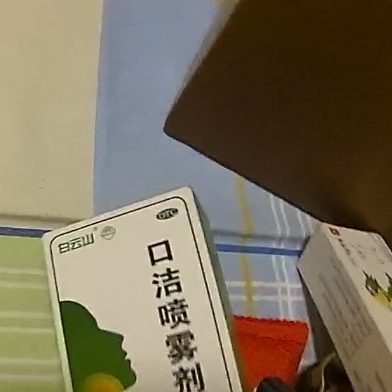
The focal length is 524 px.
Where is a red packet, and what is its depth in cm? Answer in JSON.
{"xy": [271, 338], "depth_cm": 19.2}
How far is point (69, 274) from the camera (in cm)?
17.5
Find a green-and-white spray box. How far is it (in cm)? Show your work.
Position in the image: (151, 360)
Edges: (66, 382), (237, 351)
Size in pixels = sqrt((237 - 66)^2 + (382 - 351)^2) = 174 px
Actual size: about 5.5 cm
Distance from the camera = focal length * actual size / size in pixels = 524 * 5.5 / 174 = 16.6 cm
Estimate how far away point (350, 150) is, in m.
0.197
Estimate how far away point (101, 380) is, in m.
0.160
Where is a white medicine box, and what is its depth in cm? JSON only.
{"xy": [383, 331], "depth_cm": 17.4}
